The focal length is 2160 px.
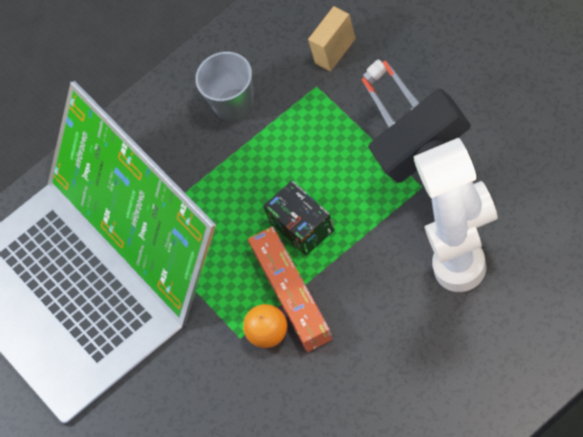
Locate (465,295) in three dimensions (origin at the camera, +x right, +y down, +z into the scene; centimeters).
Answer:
(26.1, 11.6, 325.0)

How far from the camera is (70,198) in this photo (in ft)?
11.198

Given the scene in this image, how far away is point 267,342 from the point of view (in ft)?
10.582

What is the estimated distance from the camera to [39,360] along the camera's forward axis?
330.5cm

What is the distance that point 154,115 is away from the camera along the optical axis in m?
3.491

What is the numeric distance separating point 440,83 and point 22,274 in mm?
725

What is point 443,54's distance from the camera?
345.3cm

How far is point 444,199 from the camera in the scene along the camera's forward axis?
2956 mm

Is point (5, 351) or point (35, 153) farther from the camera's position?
point (35, 153)

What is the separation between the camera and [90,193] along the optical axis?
132.47 inches

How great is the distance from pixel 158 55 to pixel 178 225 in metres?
1.258

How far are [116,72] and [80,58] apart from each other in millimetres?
87

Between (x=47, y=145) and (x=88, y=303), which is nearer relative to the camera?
(x=88, y=303)

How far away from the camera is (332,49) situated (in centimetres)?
343.8

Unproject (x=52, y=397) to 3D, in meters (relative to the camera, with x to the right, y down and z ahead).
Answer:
(-0.362, 0.271, 3.273)

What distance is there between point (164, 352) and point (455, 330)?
0.444 meters
